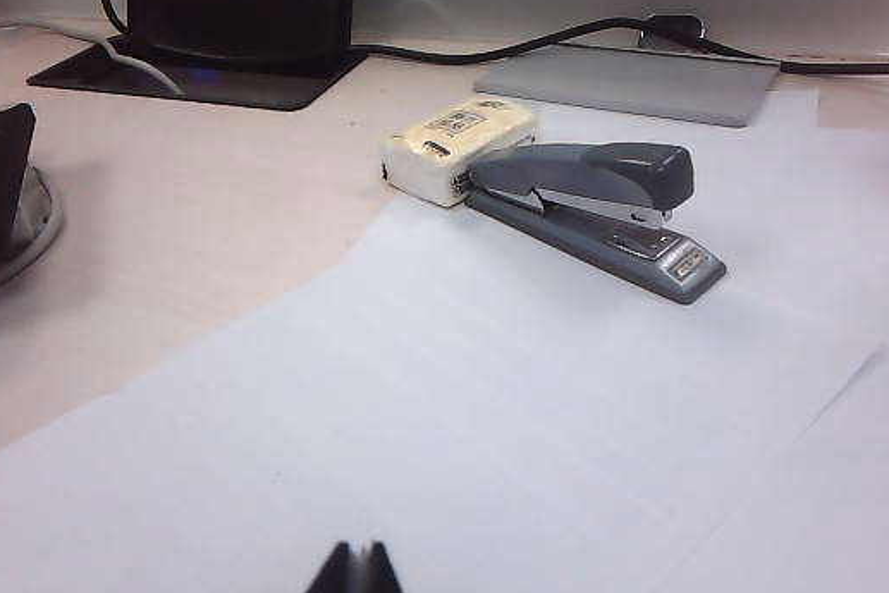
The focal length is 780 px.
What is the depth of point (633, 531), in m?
0.248
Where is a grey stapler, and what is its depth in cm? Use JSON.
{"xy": [602, 207], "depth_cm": 35.6}
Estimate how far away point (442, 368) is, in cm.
31.8
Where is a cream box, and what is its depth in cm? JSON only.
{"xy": [453, 143], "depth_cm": 41.8}
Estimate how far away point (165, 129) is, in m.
0.544
